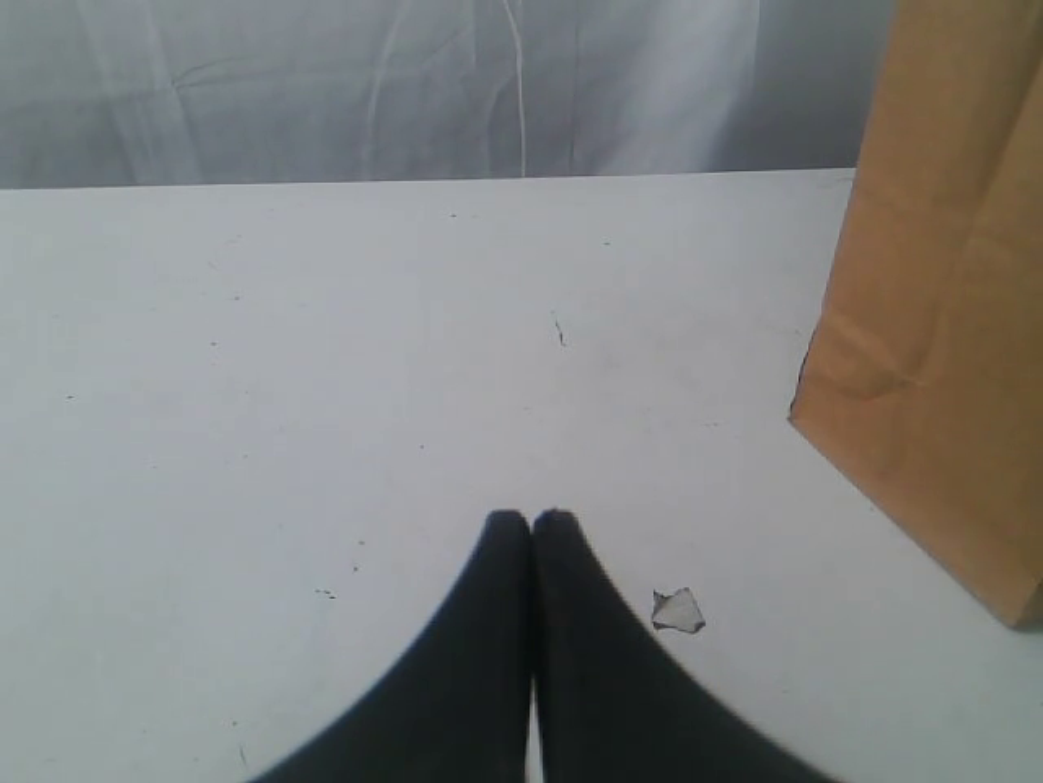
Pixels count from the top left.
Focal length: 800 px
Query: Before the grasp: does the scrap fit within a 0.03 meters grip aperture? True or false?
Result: true
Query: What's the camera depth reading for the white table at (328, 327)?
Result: about 0.499 meters
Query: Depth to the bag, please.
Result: about 0.313 meters
